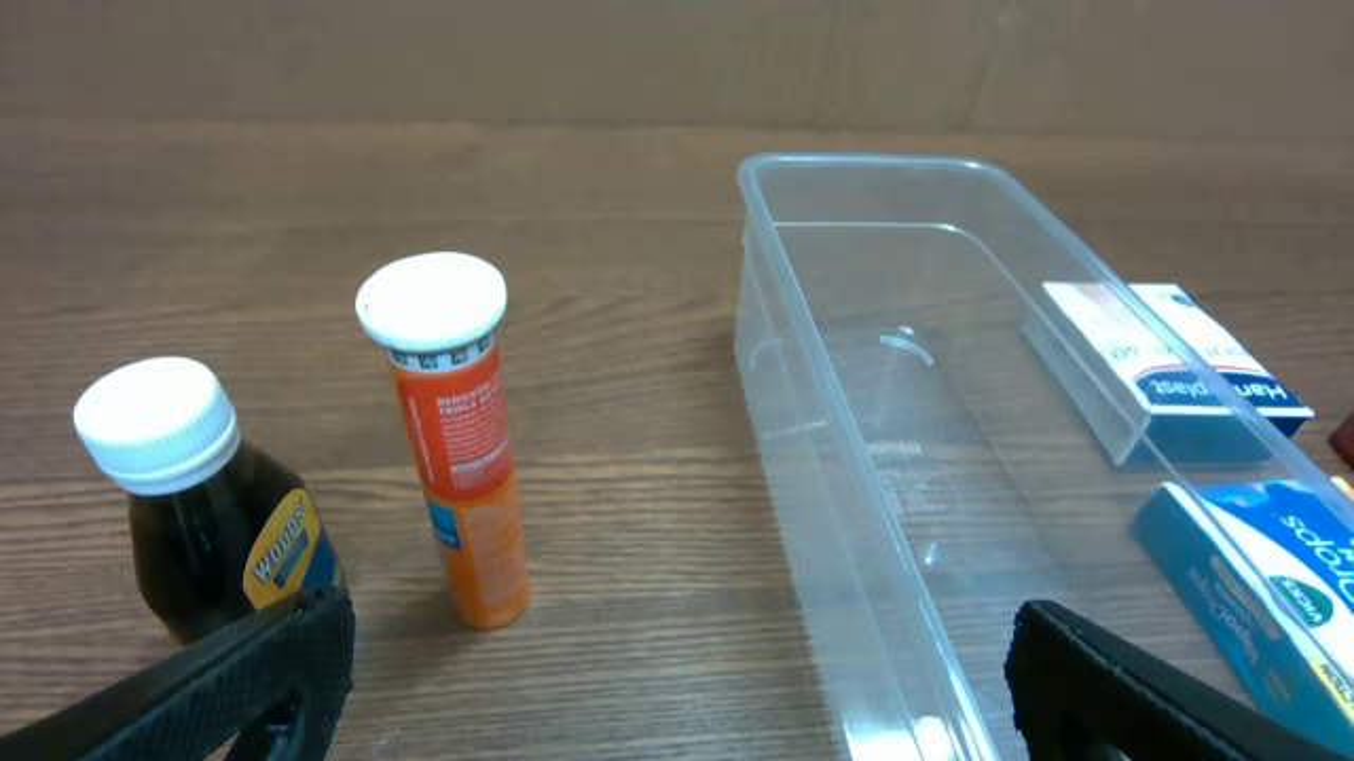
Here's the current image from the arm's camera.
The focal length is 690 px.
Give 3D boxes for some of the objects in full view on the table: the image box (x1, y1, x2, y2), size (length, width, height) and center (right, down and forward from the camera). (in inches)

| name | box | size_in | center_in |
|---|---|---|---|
| orange tube | [358, 254, 531, 628] | [1.2, 1.1, 5.3] | [-2.4, 1.2, 8.0] |

